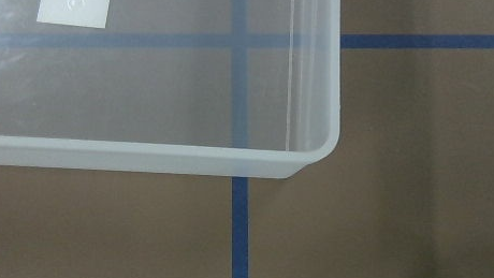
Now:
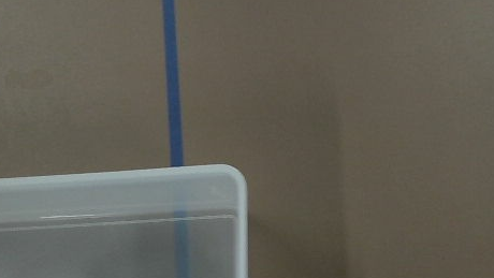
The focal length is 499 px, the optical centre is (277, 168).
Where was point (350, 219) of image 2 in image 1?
out of view
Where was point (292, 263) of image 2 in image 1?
out of view
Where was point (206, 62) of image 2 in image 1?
out of view
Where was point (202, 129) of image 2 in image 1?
out of view
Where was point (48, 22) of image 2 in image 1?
out of view
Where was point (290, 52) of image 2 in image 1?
out of view
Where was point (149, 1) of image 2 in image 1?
out of view
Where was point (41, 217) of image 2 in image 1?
out of view
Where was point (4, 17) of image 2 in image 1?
out of view
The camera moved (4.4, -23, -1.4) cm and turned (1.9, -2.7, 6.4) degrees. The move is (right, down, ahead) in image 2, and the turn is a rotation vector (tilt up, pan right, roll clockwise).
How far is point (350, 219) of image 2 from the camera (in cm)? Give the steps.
Same point in image 1: out of view, so can't triangulate
Estimated depth ~ 37.7 cm
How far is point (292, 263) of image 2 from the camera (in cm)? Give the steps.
Same point in image 1: out of view, so can't triangulate
Estimated depth ~ 37.1 cm
